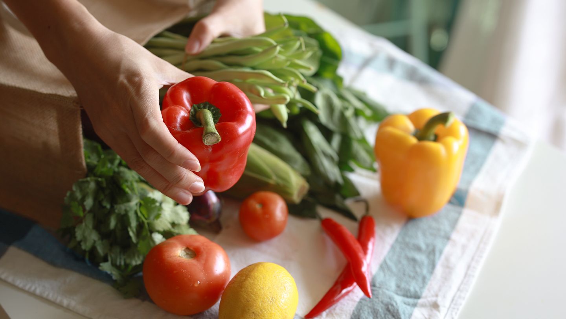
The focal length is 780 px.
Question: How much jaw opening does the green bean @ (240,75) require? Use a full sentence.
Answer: The span of the green bean @ (240,75) from edge to edge is 0.011 m.

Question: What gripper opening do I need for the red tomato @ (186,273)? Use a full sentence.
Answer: The red tomato @ (186,273) is approximately 0.072 m in width.

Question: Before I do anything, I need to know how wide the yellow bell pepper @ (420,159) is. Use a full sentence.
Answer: The yellow bell pepper @ (420,159) has a width of 0.088 m.

